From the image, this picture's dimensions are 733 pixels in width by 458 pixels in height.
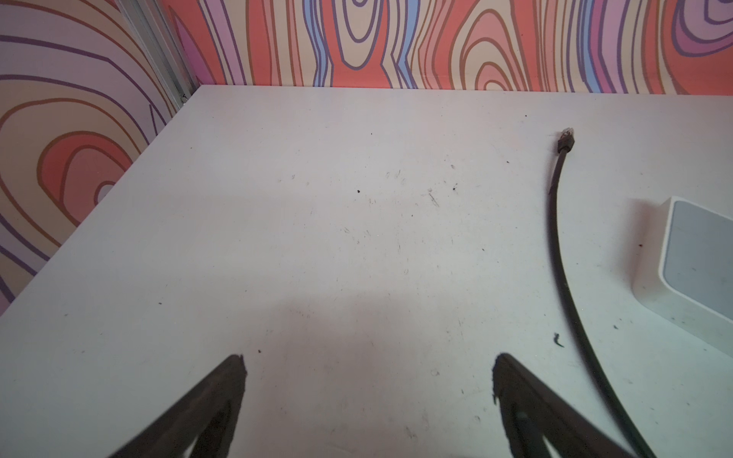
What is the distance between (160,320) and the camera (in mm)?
173

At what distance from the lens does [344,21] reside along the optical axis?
1.149 ft

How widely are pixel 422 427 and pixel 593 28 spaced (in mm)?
501

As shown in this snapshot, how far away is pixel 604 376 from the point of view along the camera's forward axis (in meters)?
0.149

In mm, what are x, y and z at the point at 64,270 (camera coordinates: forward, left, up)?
(195, 232, -32)

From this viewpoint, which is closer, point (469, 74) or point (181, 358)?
point (181, 358)

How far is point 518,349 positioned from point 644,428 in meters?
0.067

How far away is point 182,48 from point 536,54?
1.695 feet

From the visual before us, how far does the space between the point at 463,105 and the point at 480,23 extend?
0.110m

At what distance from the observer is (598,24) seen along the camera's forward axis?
1.145 ft

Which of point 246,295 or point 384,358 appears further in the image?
point 246,295

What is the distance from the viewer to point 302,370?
155 millimetres

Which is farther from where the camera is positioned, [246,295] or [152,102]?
[152,102]

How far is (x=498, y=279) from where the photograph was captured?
192 mm

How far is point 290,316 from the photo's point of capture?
0.174m

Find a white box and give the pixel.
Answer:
(698, 269)

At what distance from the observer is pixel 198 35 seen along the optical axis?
36.2 centimetres

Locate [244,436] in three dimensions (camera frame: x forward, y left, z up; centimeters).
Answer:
(13.6, 6.7, -10.5)
